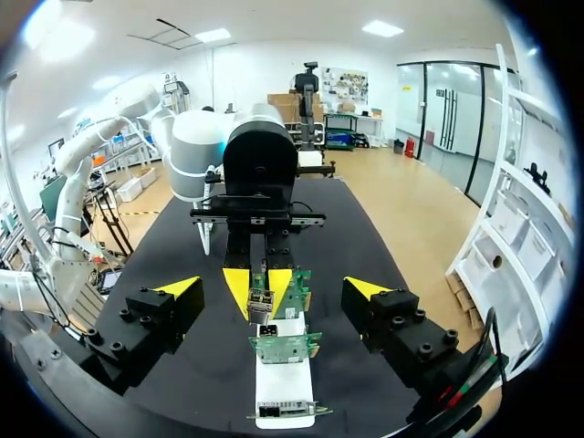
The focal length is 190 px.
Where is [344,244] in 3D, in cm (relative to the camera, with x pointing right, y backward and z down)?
(15.3, -44.1, 7.3)

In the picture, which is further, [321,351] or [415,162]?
[415,162]

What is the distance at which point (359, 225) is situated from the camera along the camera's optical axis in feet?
1.62

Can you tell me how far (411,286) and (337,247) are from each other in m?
1.10

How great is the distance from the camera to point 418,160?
10.933 ft

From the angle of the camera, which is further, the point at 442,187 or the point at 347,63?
the point at 347,63

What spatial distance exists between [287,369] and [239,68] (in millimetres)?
4553

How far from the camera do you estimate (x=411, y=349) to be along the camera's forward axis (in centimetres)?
4.0

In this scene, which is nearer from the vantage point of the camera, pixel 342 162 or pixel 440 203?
pixel 440 203

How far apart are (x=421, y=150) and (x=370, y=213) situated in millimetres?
3032

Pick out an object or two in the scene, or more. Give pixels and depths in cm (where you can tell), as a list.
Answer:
- held module (259, 305): 10.7 cm
- white stand (284, 382)
- cards (286, 346): 15.8 cm

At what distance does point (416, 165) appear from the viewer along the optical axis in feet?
9.97

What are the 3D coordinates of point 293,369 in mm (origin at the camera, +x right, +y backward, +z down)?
(18, -202, 216)

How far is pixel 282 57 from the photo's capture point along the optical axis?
3.12 meters

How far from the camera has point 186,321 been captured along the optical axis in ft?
0.24

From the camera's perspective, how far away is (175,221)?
0.56 m

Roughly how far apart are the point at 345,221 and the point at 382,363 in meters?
0.38

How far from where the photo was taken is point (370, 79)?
3.34 meters
